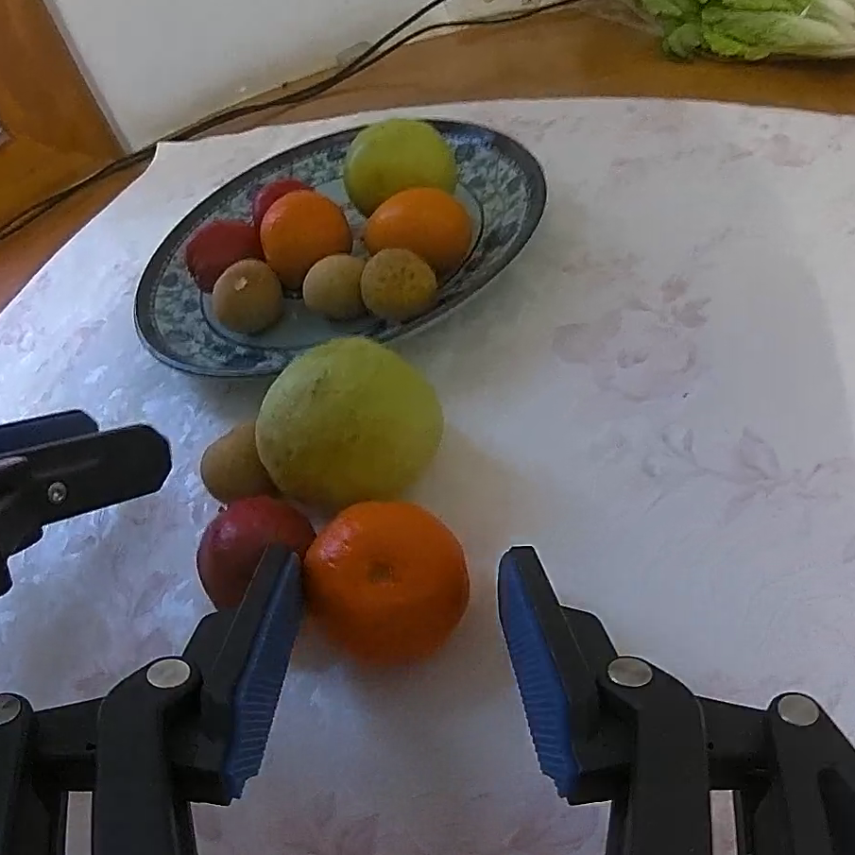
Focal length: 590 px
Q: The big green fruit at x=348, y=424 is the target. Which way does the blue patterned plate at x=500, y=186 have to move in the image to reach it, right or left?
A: left
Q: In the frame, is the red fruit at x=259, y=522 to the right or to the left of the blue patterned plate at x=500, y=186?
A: left
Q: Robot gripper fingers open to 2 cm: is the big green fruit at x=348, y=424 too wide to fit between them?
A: yes
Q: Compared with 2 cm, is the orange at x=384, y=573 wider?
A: yes
